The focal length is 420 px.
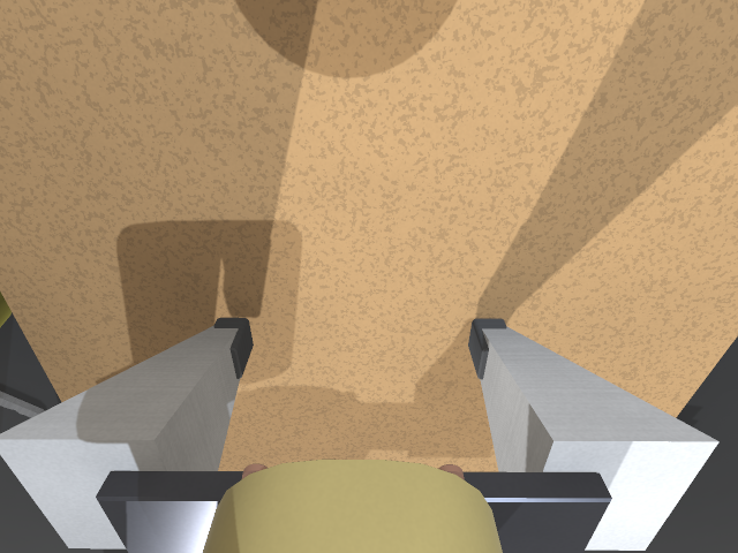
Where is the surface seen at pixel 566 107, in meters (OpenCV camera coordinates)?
(0.046, -0.040, 0.098)

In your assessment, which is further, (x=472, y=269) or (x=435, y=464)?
(x=435, y=464)

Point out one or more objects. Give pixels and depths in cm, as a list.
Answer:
- box (371,202): 11.2 cm

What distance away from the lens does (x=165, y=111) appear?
100 millimetres

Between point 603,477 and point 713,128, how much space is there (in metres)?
0.09

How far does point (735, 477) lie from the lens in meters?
0.22

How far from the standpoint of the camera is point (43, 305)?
5.34 inches

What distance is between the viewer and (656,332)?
136 mm

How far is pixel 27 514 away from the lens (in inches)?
10.15

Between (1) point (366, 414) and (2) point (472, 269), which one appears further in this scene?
(1) point (366, 414)

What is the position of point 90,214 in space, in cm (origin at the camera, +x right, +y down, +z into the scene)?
(-7.8, -1.7, 11.6)

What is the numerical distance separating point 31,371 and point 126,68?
15.7cm

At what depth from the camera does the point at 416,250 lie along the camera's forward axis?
0.12 m

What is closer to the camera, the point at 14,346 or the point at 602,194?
the point at 602,194

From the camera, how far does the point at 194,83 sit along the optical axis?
9.7 cm

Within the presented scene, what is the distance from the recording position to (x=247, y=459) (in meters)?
0.18

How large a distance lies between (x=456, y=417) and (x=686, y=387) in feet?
0.27

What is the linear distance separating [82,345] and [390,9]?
0.14m
